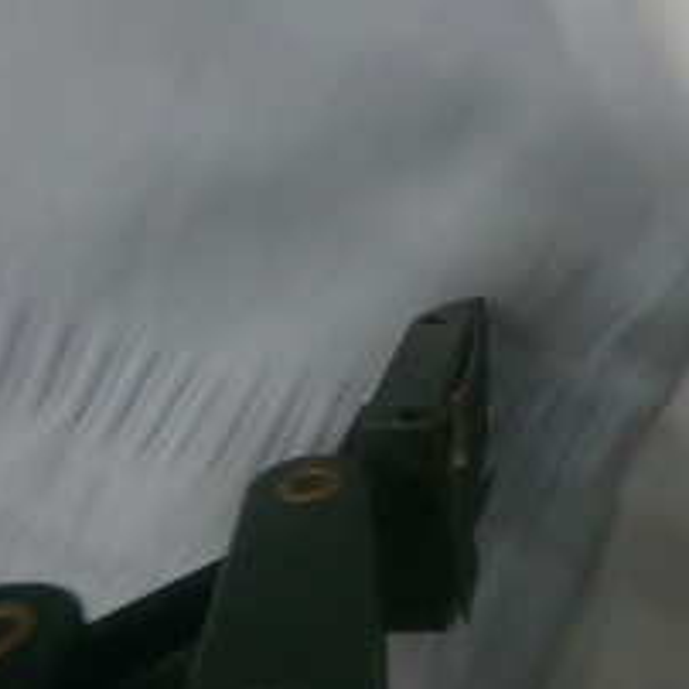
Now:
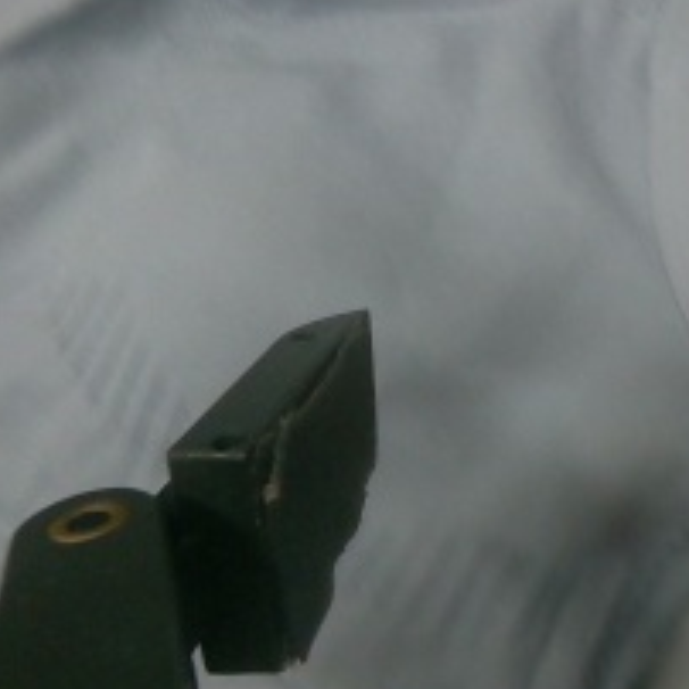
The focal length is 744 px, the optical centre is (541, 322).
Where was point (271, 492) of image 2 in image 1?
on the gripper
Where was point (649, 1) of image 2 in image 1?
out of view
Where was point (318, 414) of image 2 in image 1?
on the gripper
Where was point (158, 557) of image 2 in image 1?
on the gripper
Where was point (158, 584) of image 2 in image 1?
on the gripper
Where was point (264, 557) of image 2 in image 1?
on the gripper
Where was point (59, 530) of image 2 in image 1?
on the gripper
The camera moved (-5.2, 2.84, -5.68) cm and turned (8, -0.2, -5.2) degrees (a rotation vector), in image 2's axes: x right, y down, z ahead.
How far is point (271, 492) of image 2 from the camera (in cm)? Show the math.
In image 1: it moves with the camera, so can't triangulate
Depth by eye ≈ 6.9 cm
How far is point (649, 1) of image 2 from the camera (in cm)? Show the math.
In image 1: out of view, so can't triangulate
Depth by eye ≈ 22.8 cm
